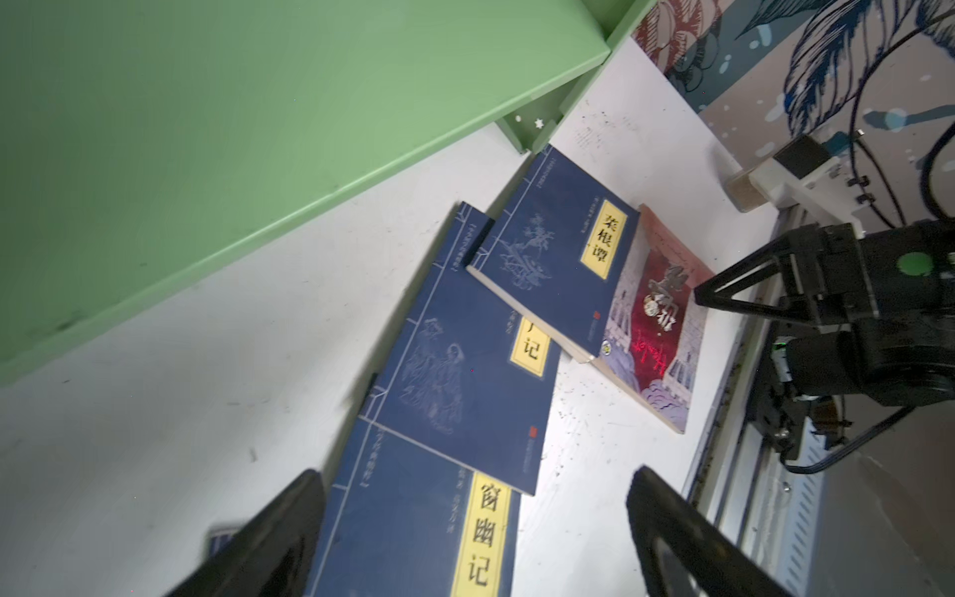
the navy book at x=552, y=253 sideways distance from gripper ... 3 in right
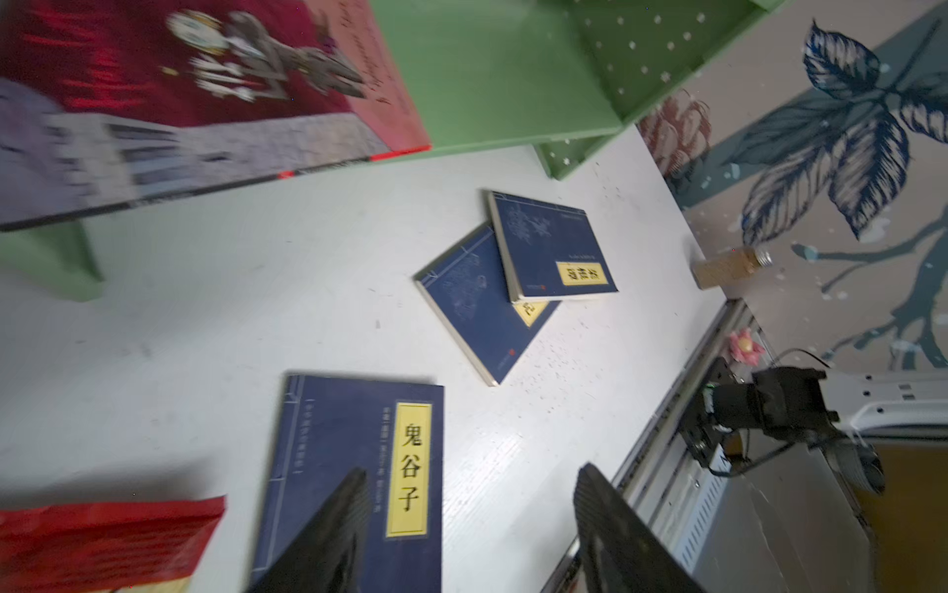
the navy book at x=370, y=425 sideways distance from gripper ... 3 in left
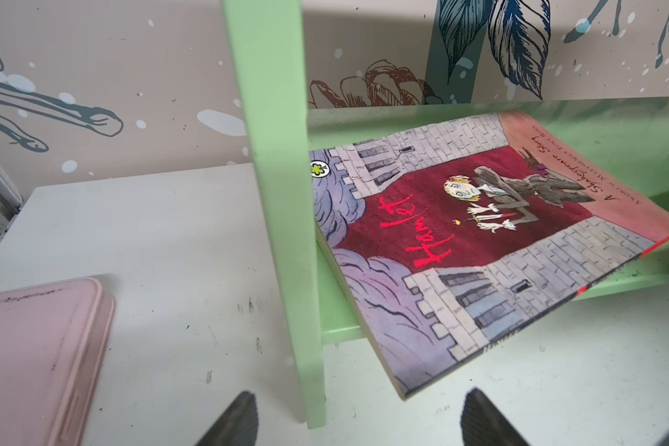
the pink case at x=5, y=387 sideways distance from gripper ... 9 in left
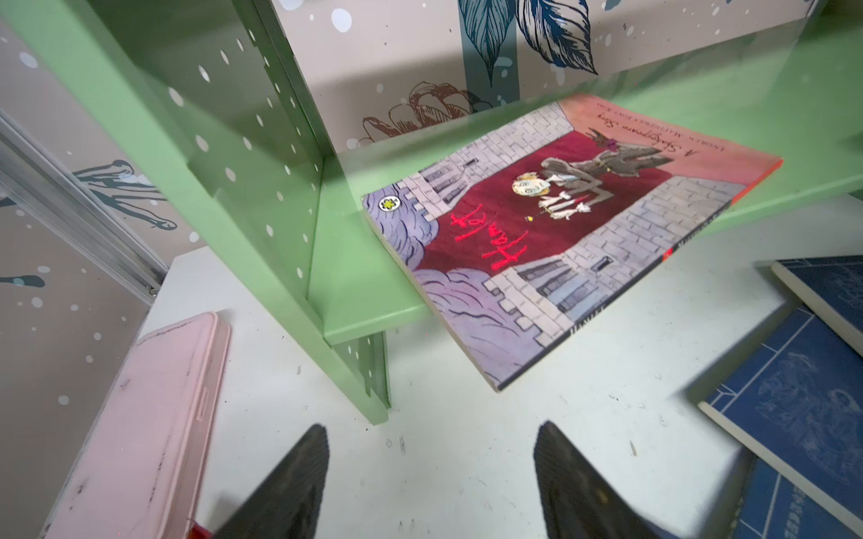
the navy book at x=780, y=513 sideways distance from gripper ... 7 in right
